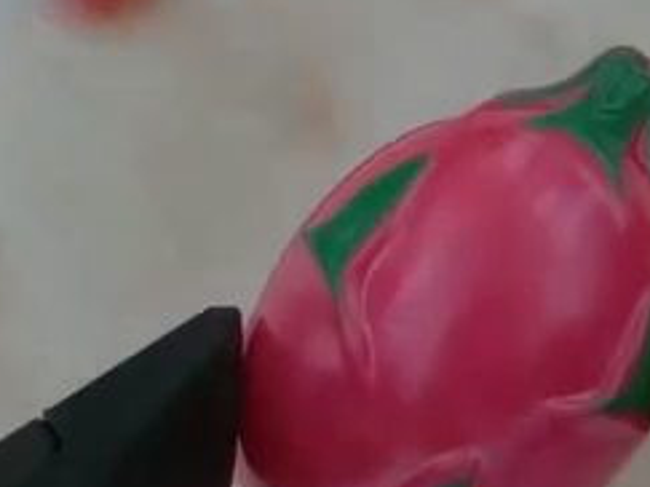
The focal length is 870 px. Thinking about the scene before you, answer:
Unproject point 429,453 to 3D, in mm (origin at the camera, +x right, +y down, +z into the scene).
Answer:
(11, 21, 87)

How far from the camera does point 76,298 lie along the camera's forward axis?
21.2 cm

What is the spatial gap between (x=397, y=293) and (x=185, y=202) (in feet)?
0.414

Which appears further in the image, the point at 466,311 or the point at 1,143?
the point at 1,143

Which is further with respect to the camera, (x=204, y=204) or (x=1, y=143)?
(x=1, y=143)

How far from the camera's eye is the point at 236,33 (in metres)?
0.209

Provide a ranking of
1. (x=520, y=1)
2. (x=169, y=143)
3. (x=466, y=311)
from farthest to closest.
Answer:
(x=169, y=143)
(x=520, y=1)
(x=466, y=311)

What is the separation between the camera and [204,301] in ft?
0.661

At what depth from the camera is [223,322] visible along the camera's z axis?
4.00 inches

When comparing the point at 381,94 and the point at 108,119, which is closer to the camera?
the point at 381,94

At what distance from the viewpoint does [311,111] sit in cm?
20.0

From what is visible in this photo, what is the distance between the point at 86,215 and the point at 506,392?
15.0 cm

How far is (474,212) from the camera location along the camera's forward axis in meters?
0.088

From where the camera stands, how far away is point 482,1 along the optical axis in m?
0.190

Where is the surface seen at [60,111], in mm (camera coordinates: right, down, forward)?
(-66, -34, 222)

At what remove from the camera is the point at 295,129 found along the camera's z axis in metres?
0.200

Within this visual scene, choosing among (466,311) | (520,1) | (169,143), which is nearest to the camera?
(466,311)

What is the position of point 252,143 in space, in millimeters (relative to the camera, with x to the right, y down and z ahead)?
(-17, -24, 203)

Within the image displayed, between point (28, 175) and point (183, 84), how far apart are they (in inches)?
1.83

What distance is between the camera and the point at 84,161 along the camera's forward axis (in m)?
0.217
